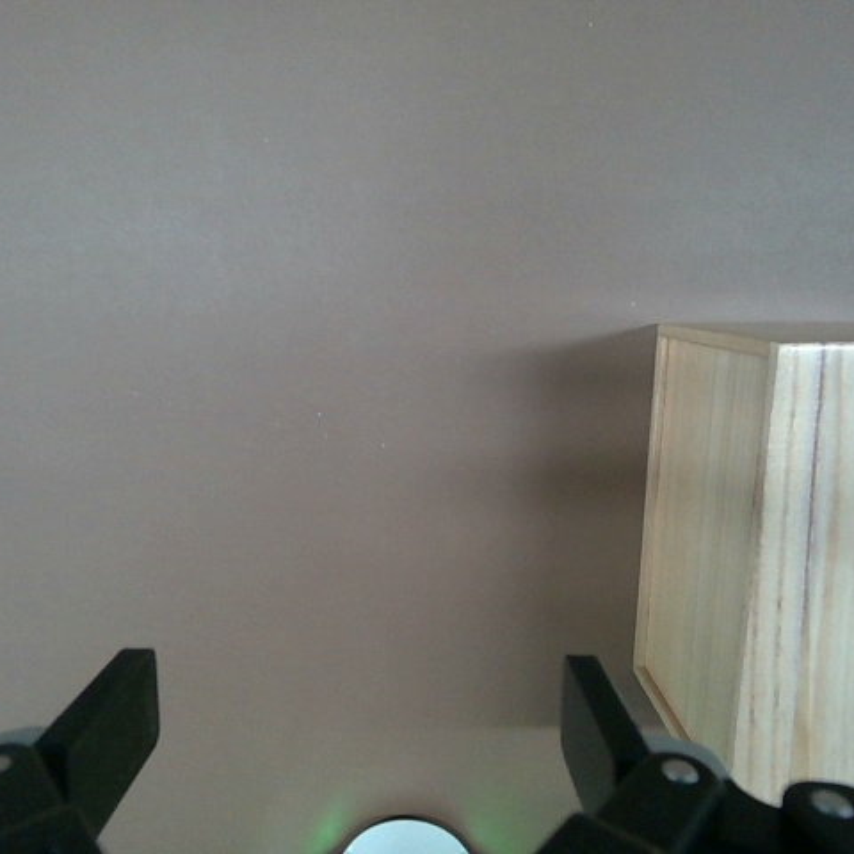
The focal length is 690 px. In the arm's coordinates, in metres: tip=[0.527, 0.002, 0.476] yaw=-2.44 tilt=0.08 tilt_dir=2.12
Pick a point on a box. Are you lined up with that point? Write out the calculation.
Box: pixel (826, 570)
Spot straight below the gripper: (399, 414)
Error right in the image ≈ 0.279 m
Error up in the image ≈ -0.079 m
Image right, in the arm's axes = (cos(yaw), sin(yaw)) = (cos(-2.44), sin(-2.44)) = (-0.764, -0.645)
Image up, in the arm's axes = (-sin(yaw), cos(yaw)) = (0.645, -0.764)
Move = error right × image right + error up × image up = 0.279 × (-0.764, -0.645) + (-0.079) × (0.645, -0.764) = (-0.264, -0.120) m
Target = tip + move = (0.527, 0.002) + (-0.264, -0.120) = (0.263, -0.118) m
Length of the move = √((-0.264)² + (-0.120)²) = 0.290 m
Lined up (within 0.02 m)? 0.290 ≥ 0.02, so no
